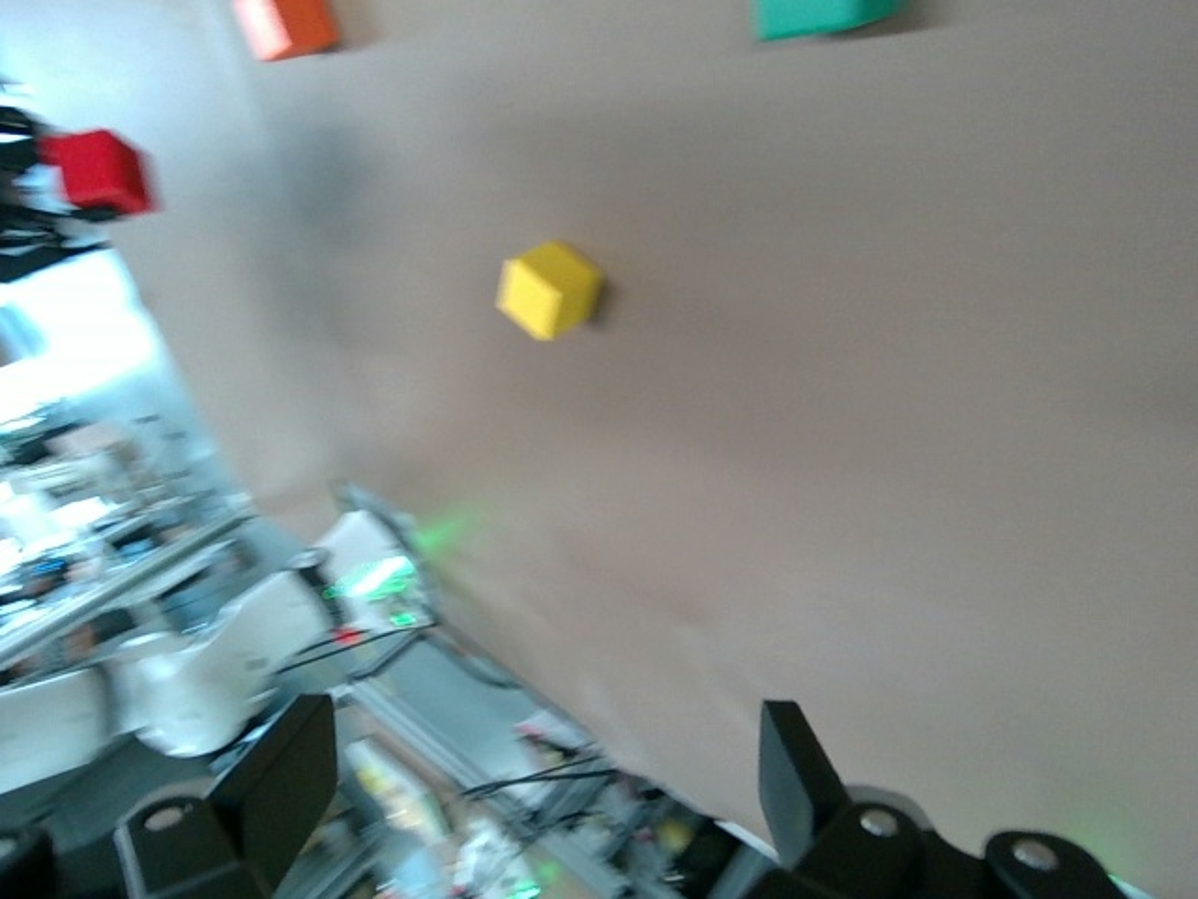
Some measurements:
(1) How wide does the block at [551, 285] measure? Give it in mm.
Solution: 73 millimetres
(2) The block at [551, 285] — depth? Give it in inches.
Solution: 21.0 inches
